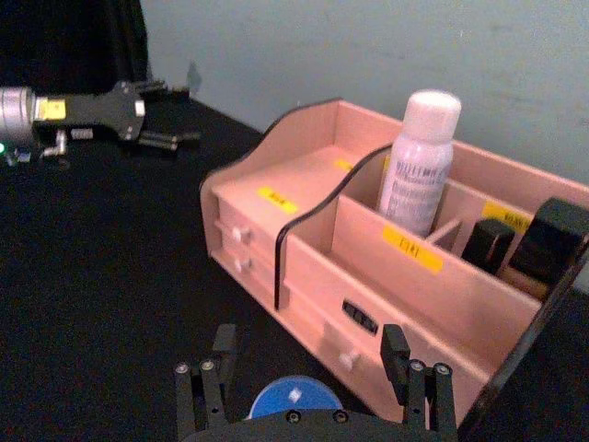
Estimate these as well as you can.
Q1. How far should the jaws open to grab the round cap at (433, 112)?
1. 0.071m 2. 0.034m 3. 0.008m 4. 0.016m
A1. 2. 0.034m

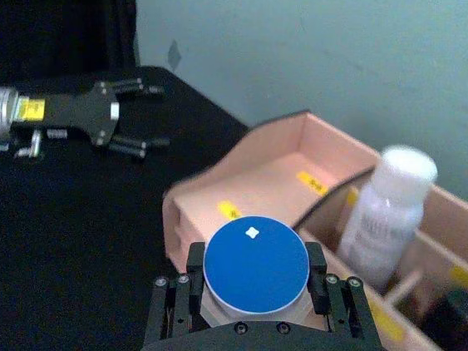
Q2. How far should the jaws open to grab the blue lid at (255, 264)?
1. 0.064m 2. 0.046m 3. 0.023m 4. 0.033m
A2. 2. 0.046m

